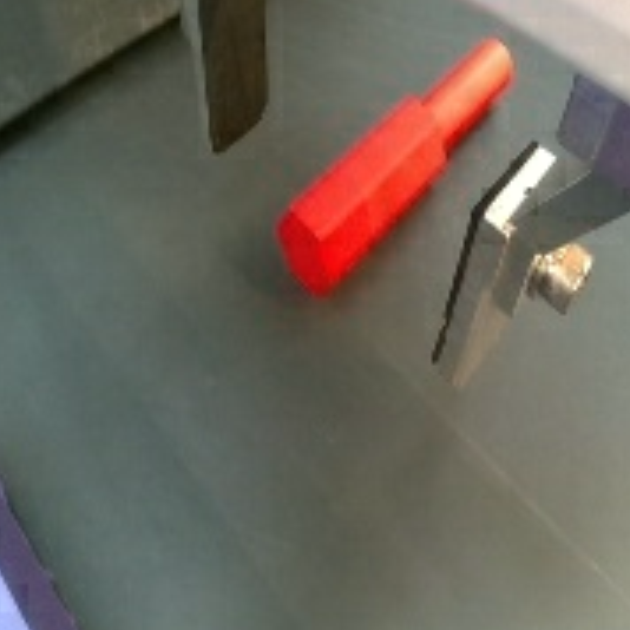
Along the viewing axis, pixel (185, 61) lies beyond pixel (316, 327) by 5.2 cm.
The distance from the camera to pixel (596, 288) comes out to 17.4 cm.
Straight-line distance, pixel (440, 143) to pixel (302, 150): 4.8 cm.
Pixel (550, 221) has a depth from the camera of 10.3 cm.
Between pixel (221, 451) and pixel (302, 150), the lens is nearest to pixel (221, 451).
